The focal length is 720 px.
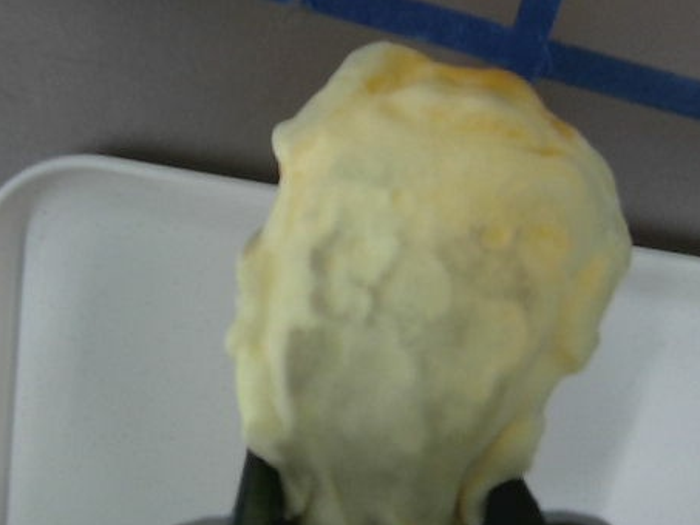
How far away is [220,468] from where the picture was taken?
0.223 m

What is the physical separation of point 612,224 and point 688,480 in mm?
128

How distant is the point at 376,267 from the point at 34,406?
14.1 cm

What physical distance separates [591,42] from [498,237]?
9.2 centimetres

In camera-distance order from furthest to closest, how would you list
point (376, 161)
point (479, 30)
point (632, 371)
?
point (632, 371), point (479, 30), point (376, 161)

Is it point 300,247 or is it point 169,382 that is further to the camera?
point 169,382

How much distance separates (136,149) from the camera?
19.7cm

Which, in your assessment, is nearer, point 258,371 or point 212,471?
point 258,371

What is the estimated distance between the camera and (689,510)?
22.5 cm

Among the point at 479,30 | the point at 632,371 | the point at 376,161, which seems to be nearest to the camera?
the point at 376,161

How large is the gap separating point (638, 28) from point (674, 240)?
0.059 meters

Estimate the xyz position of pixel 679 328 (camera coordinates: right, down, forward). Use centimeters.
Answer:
(9.3, 1.8, 20.9)

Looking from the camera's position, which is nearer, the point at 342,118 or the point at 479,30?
the point at 342,118

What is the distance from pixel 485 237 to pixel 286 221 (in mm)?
36

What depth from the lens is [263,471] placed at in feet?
0.461

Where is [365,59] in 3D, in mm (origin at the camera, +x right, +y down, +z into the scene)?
(3, -38, 133)

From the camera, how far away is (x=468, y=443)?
0.132m

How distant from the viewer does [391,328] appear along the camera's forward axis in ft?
0.423

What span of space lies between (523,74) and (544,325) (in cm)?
8.8

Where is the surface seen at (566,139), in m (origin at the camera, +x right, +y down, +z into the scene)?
(0.039, -0.022, 0.129)

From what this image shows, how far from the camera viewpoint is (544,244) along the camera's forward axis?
127 mm

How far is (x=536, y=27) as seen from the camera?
7.41 inches

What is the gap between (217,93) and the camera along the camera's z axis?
193mm
